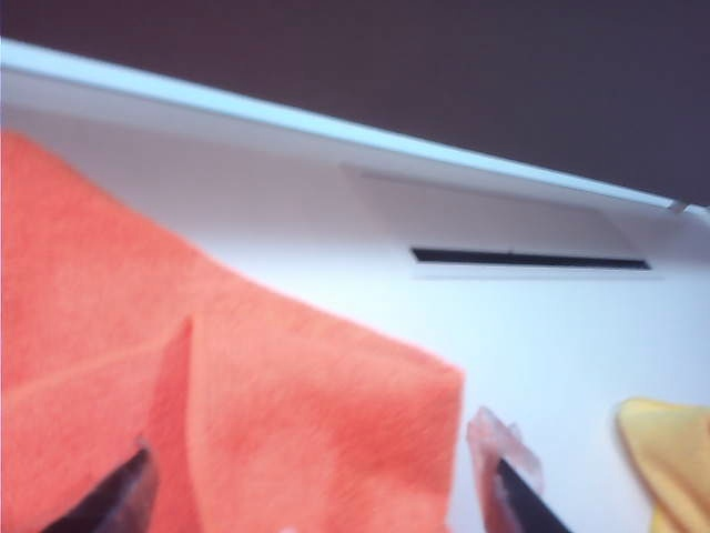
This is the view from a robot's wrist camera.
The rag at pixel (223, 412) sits 18 cm from the camera.
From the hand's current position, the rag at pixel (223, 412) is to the left.
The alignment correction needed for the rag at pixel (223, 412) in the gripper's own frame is 4 cm to the left and 5 cm down.
